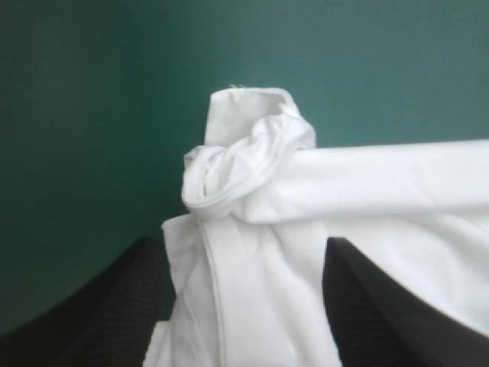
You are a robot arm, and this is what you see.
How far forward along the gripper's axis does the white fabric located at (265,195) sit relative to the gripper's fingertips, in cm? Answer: about 9.3 cm
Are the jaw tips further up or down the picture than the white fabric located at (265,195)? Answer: down
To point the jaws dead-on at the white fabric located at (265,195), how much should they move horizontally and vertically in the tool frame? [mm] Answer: right: 13 mm, down: 20 mm
